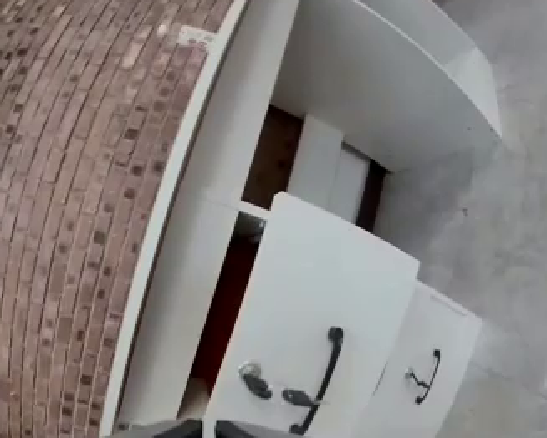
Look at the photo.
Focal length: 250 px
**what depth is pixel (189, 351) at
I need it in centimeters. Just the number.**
26.6

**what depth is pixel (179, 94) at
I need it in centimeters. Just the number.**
91.6

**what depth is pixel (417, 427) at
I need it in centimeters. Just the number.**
43.1

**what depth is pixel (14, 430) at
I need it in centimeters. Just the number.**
44.2

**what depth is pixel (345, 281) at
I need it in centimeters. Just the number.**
23.6

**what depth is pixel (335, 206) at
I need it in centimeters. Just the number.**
102.1

